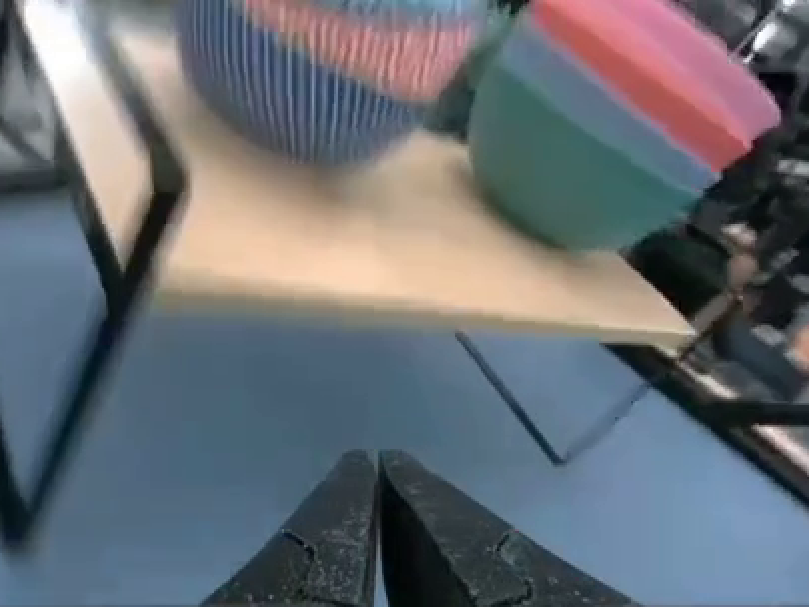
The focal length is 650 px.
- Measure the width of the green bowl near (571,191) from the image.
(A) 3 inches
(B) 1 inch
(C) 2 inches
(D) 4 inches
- (A) 3 inches
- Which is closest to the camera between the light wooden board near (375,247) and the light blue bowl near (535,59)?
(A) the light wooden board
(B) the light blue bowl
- (A) the light wooden board
